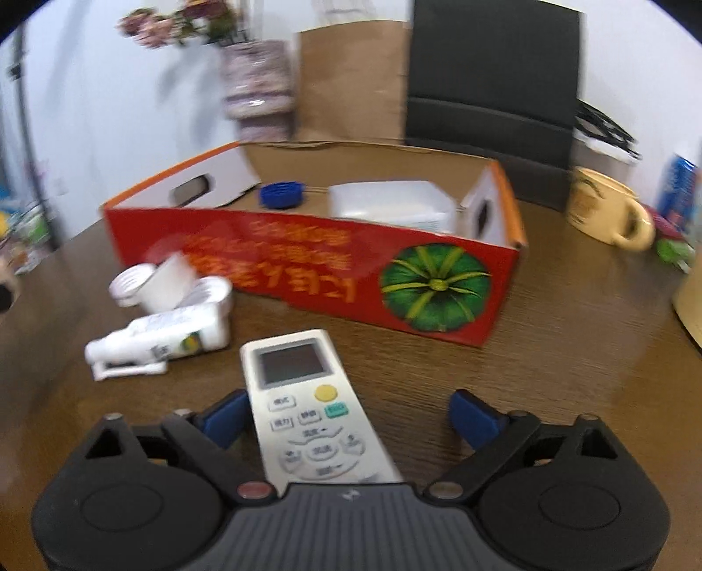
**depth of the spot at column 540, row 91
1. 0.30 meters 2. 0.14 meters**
1

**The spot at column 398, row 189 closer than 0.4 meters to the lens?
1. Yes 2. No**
1

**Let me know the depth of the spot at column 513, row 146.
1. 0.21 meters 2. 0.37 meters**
2

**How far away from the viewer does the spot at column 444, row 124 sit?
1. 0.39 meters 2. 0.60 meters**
1

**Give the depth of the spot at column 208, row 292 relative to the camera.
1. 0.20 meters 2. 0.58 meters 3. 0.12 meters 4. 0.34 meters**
1

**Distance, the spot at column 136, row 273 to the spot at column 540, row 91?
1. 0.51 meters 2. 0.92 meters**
1

